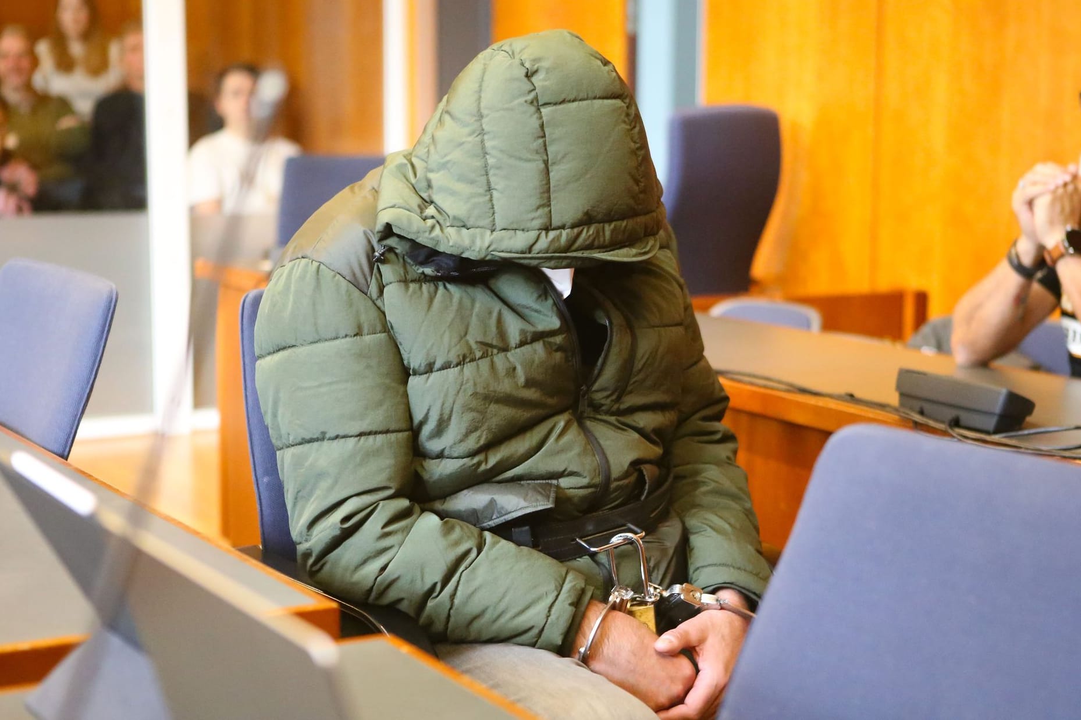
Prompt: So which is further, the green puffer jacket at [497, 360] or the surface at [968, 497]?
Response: The farther one is the green puffer jacket at [497, 360].

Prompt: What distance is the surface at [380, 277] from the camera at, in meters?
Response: It's 1.85 meters away.

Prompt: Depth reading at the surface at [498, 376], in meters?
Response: The surface at [498, 376] sits about 1.88 meters away.

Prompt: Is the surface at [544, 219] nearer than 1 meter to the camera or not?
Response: Nope.

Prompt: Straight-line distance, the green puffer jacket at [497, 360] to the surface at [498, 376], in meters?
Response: roughly 0.02 meters

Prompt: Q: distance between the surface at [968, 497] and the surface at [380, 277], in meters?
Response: ~0.74 meters

